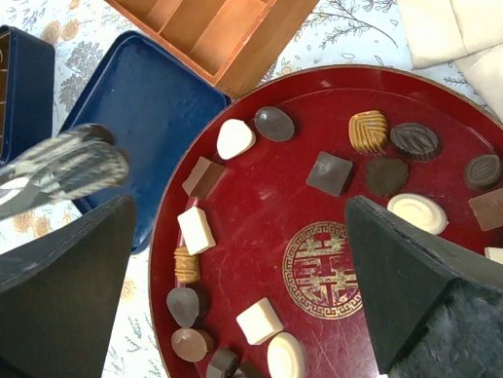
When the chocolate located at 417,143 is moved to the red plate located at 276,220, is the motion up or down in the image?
down

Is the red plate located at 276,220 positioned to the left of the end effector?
no

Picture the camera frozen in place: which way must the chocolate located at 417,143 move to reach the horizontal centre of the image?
left

